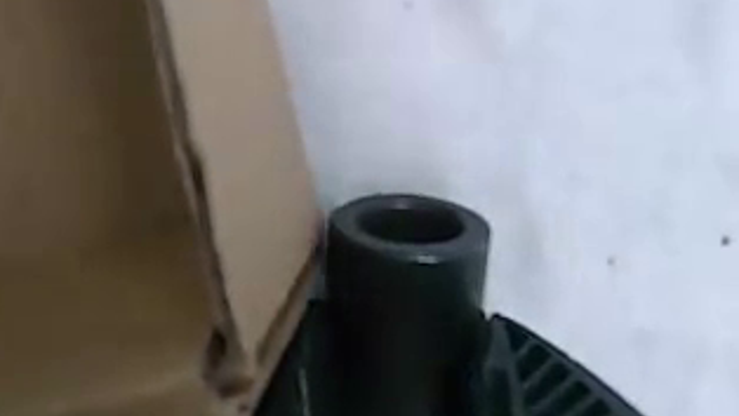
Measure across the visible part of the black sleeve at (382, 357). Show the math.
True size ≈ 1.9 cm
Opposite edges: (312, 349), (478, 368)
Apparent size = √((478 - 312)² + (368 - 349)²) = 167 px
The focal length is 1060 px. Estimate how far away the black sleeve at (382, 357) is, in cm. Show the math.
Depth = focal length × true size / apparent size = 1060 × 1.9 / 167 = 12.1 cm
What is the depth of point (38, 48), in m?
0.119
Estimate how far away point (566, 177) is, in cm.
12.2
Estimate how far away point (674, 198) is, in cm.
12.3
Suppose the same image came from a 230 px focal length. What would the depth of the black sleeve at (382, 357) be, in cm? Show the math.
Depth = focal length × true size / apparent size = 230 × 1.9 / 167 = 2.6 cm
